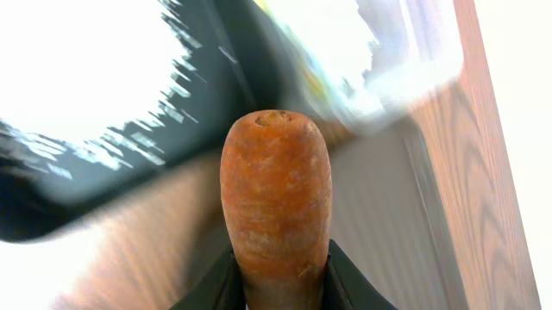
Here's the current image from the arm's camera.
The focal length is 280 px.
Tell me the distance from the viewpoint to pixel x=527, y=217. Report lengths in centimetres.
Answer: 48.9 centimetres
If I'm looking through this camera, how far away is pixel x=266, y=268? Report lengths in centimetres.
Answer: 7.1 centimetres
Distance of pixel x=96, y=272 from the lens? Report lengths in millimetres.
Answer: 193 millimetres
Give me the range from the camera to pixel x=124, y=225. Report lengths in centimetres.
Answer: 19.9 centimetres
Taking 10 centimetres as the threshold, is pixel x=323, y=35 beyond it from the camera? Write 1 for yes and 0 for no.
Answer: 1
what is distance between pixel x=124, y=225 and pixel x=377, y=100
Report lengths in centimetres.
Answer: 21.5 centimetres
